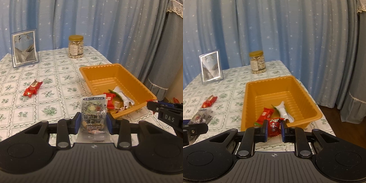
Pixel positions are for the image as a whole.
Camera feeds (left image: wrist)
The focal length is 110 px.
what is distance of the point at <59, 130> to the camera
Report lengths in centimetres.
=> 8.0 cm
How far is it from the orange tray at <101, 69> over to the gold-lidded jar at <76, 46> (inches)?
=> 9.9 in
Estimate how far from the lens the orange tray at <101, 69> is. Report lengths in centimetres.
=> 47.1 cm
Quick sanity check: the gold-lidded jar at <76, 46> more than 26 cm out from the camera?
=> Yep
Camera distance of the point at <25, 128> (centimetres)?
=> 26.6 cm
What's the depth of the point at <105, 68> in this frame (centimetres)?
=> 47.9 cm
